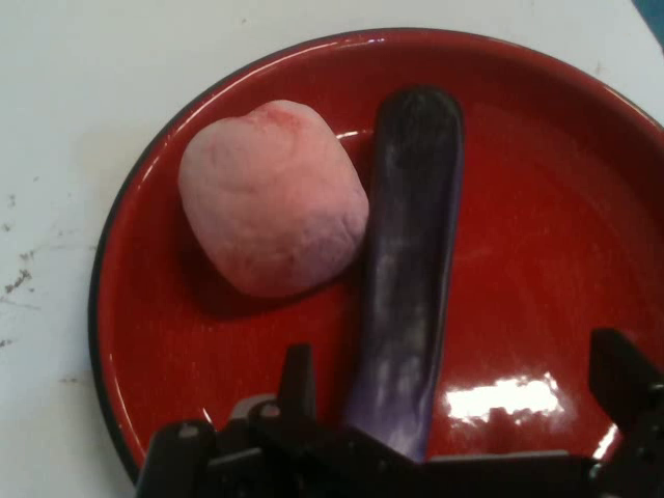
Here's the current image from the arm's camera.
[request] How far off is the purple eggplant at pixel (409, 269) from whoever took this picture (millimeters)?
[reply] The depth is 230 millimeters.
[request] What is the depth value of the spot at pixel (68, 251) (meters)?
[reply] It's about 0.263 meters away.
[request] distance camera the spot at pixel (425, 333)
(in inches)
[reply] It's roughly 8.6 inches from the lens.
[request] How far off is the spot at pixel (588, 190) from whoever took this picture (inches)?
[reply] The camera is 11.0 inches from the spot at pixel (588, 190).
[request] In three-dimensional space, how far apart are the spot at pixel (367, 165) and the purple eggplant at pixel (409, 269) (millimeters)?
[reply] 74 millimeters
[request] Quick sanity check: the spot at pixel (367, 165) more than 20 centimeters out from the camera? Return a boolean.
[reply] True
